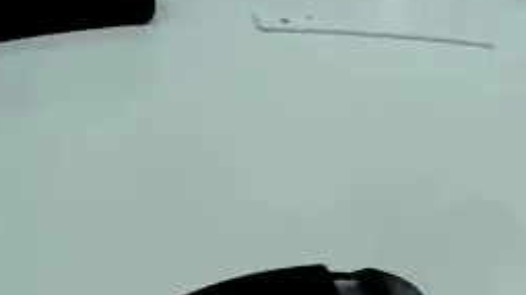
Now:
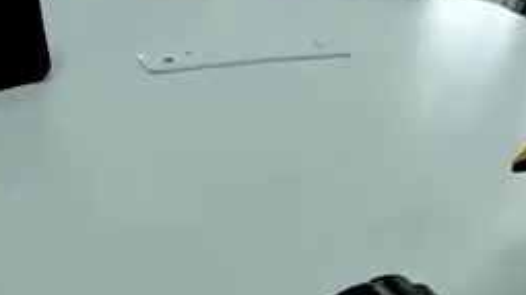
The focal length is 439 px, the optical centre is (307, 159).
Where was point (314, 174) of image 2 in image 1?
[403, 154]
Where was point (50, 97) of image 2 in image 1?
[150, 40]
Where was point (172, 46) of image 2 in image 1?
[292, 9]
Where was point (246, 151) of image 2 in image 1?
[331, 117]
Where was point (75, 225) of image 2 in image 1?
[106, 154]
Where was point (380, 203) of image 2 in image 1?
[474, 202]
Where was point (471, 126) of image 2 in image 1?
out of view
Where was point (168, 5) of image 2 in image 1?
out of view
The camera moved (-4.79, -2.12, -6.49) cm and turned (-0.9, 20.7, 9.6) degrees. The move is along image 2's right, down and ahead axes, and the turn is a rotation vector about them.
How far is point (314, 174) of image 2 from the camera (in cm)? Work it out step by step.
Same point in image 1: (403, 154)
Lens distortion: small
With the camera's turn undone = (403, 154) rotated by (0.9, -20.7, -9.6) degrees = (240, 145)
Disparity in x = 240 − 314 = -74 px
Pixels from centre = 240 − 307 = -67 px
Depth = (focal length × move right − pixels from centre × move ahead) / disparity = (439 × (-4.79) − (-67) × (-6.49)) / (-74) = (-2102.81 − 434.83) / (-74) = -2537.64 / (-74) = 34.3 cm
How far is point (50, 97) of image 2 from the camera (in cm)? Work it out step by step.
Same point in image 1: (150, 40)
Lens distortion: too large to triangulate
Depth by eye ≈ 36.4 cm
